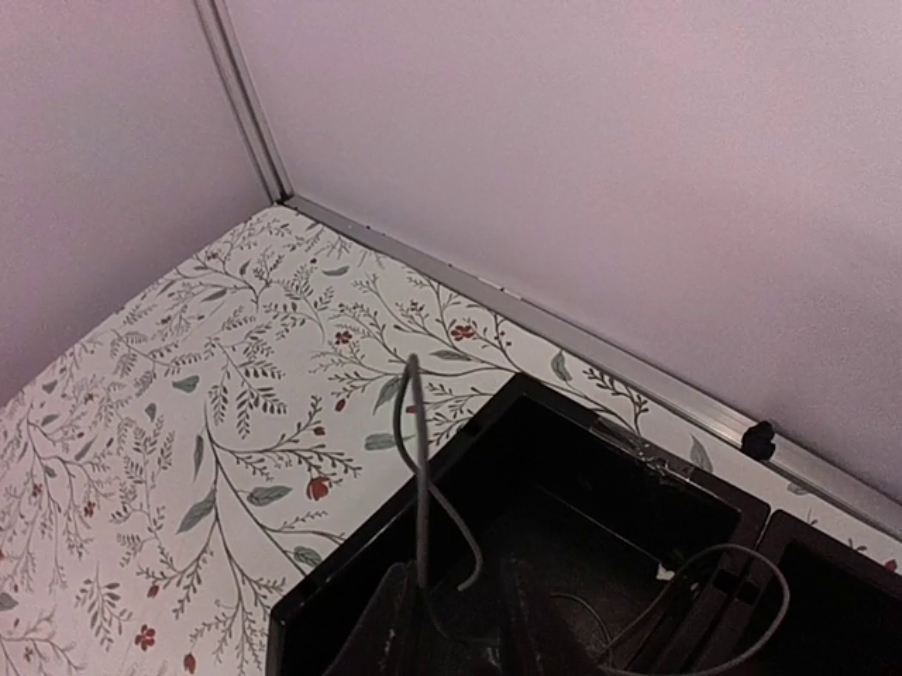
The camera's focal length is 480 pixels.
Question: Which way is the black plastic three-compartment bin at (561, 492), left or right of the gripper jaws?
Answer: right

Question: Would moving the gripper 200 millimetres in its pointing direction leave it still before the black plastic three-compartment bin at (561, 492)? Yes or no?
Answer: no

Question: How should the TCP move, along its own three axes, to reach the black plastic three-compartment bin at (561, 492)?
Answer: 54 millimetres right, 81 millimetres down and 111 millimetres forward

